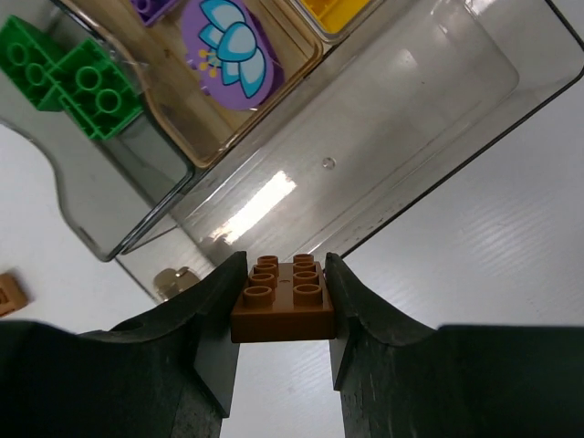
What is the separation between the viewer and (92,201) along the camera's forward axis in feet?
0.713

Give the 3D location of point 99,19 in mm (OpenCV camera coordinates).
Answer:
(-129, -127, 228)

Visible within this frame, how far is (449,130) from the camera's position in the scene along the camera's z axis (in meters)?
0.209

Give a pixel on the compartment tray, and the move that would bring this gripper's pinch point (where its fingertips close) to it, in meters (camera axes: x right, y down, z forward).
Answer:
(429, 119), offset (0.082, -0.076, 0.060)

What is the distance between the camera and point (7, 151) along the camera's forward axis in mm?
264

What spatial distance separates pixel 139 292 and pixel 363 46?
233 mm

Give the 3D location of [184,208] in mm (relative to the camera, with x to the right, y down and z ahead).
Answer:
(-80, -6, 249)

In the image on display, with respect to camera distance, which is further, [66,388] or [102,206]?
[102,206]

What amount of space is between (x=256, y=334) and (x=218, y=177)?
0.496ft

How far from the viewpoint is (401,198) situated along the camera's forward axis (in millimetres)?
223

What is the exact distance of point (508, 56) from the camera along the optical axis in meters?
0.195

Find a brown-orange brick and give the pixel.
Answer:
[282, 310]

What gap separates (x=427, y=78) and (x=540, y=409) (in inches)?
8.13

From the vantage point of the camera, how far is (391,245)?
230 mm

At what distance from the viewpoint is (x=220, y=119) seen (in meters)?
0.230

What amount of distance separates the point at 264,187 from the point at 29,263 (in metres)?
0.207

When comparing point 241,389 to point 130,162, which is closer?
point 130,162

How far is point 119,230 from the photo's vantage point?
0.217m

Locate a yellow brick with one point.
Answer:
(338, 9)

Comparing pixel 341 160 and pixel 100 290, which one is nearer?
pixel 341 160
